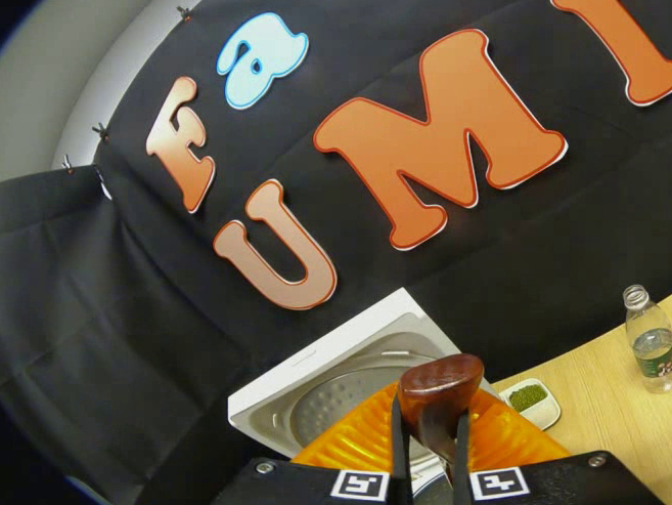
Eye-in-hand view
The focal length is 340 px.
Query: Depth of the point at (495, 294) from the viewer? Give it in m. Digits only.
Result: 0.540
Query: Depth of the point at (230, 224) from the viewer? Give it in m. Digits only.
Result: 0.759
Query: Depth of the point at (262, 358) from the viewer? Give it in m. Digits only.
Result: 0.912
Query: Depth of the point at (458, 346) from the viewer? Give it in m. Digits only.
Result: 0.623
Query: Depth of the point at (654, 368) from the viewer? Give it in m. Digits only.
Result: 0.232
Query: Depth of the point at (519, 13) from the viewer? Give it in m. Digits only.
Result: 0.327
